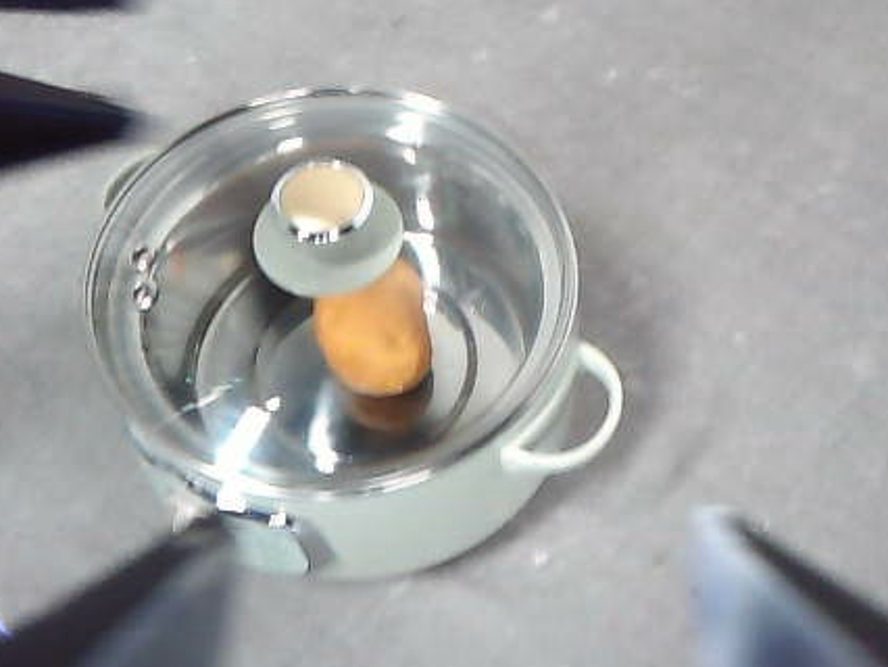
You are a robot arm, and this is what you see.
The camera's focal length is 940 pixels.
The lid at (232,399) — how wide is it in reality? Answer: 23.9 centimetres
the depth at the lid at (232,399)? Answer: 54.6 centimetres
